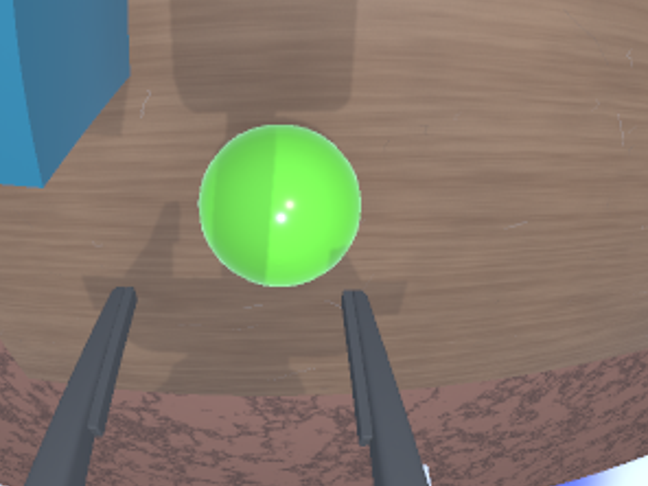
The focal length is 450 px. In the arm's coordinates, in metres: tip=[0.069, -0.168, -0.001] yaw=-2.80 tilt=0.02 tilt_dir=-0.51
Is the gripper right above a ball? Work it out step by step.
Ball: pixel (279, 204)
Going straight down, the gripper lands at: (243, 233)
Error right in the image: about 0.011 m
Error up in the image: about 0.009 m
Image right, in the arm's axes = (cos(yaw), sin(yaw)) = (cos(-2.80), sin(-2.80)) = (-0.942, -0.335)
Image up, in the arm's axes = (-sin(yaw), cos(yaw)) = (0.335, -0.942)
Move = error right * image right + error up * image up = 0.011 * (-0.942, -0.335) + 0.009 * (0.335, -0.942) = (-0.007, -0.012) m
New position = tip + move = (0.069, -0.168) + (-0.007, -0.012) = (0.062, -0.180) m
Length of the move = sqrt((-0.007)^2 + (-0.012)^2) = 0.014 m
Lined up (within 0.02 m)? 0.014 < 0.02, so yes
